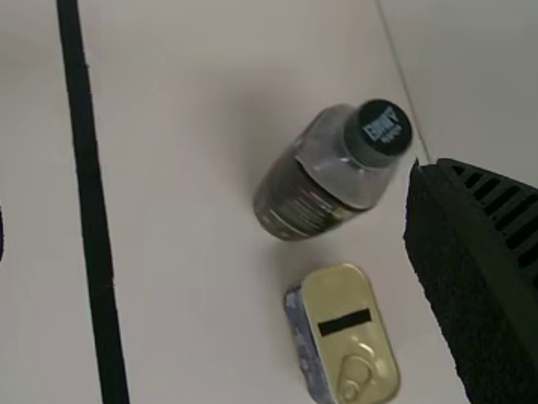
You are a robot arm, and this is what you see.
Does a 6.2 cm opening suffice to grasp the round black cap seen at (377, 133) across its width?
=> Yep.
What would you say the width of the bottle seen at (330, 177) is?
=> My estimate is 6 cm.
